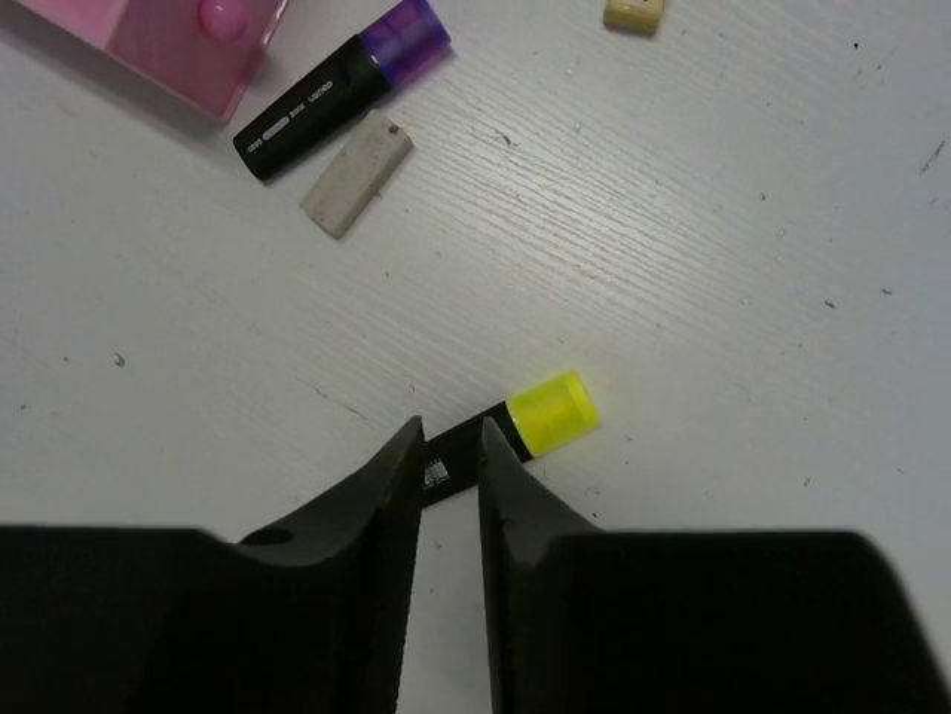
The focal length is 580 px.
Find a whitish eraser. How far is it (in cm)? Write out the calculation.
Pixel: (358, 171)
Edge pixels: (316, 223), (394, 124)
Size in pixels = sqrt((394 - 316)^2 + (223 - 124)^2) = 126 px
Physical size: about 5.4 cm
Distance = focal length * physical size / size in pixels = 580 * 5.4 / 126 = 24.9 cm
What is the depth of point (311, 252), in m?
0.266
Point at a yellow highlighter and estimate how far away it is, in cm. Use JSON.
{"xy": [550, 415], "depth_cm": 24.1}
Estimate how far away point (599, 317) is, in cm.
24.9
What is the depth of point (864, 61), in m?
0.230
